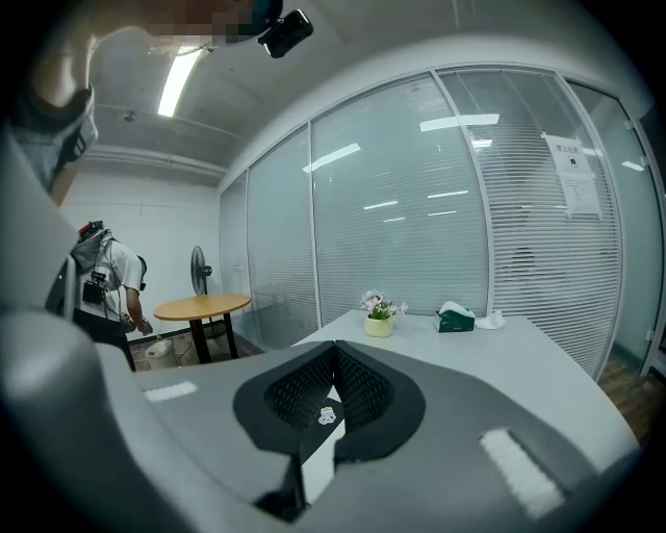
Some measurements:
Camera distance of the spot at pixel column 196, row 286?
75.4 inches.
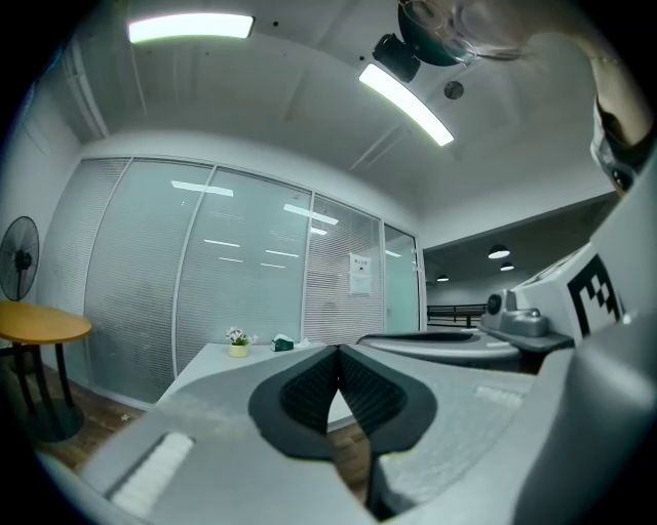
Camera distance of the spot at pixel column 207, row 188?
43.1 inches.
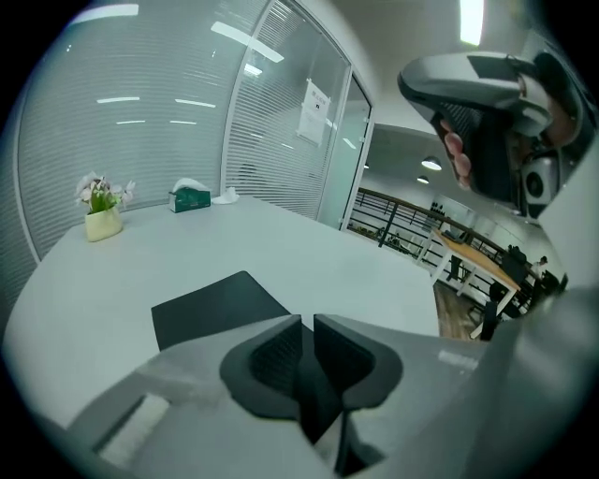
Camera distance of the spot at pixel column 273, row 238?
14.9 inches.
